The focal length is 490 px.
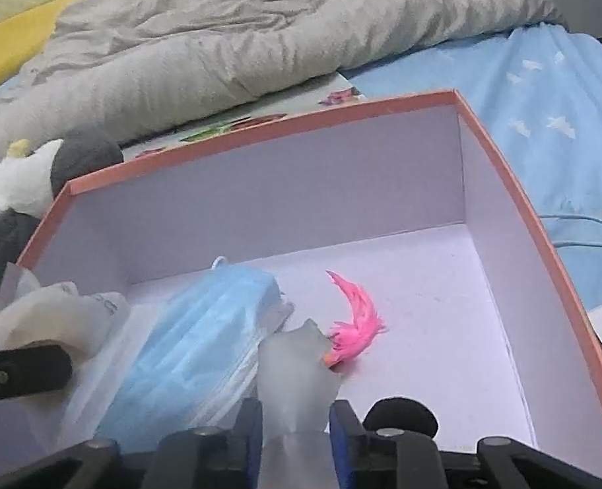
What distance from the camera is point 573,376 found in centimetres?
17.6

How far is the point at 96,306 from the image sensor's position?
21.2 centimetres

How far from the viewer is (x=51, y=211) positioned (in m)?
0.348

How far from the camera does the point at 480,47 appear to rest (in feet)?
2.155

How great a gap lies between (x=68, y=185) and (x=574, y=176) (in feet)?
1.473

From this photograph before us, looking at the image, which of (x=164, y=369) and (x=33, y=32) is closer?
(x=164, y=369)

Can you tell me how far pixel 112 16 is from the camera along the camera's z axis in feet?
3.030

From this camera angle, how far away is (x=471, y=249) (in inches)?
14.47

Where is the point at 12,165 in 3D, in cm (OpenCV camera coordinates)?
(-30.9, -9.1, 45.8)

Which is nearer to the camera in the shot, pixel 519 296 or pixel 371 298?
pixel 519 296

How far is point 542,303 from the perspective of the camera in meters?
0.212

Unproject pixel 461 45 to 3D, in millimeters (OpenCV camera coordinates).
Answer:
(239, -303, 668)

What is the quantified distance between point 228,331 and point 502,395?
18.0 cm

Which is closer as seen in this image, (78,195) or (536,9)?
(78,195)

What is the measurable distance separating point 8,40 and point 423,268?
5.883ft

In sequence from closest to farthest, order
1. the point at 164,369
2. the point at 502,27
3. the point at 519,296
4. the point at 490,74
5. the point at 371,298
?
1. the point at 519,296
2. the point at 164,369
3. the point at 371,298
4. the point at 490,74
5. the point at 502,27

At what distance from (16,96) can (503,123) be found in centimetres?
92.9

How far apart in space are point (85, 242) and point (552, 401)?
14.06 inches

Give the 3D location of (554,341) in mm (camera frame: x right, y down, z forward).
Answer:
(116, 42, 199)

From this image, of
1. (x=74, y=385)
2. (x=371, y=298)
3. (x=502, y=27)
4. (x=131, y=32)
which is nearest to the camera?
(x=74, y=385)

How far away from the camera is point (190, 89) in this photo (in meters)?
0.622

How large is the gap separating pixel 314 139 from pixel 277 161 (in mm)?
32

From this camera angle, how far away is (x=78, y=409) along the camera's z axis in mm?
191
